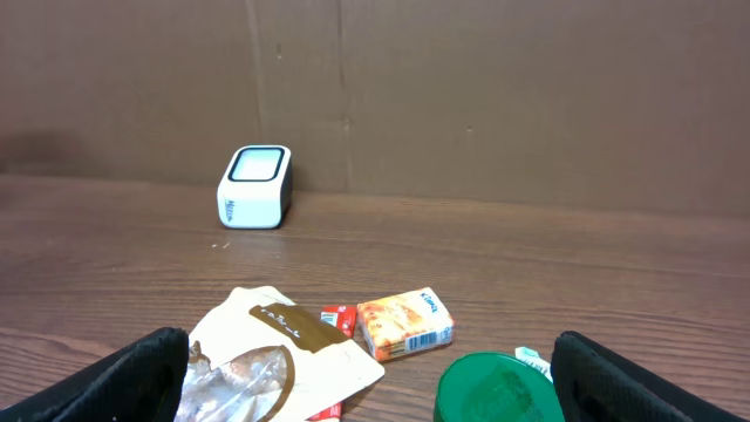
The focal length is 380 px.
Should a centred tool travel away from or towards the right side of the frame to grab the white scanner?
away from
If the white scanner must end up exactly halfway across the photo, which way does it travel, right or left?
right
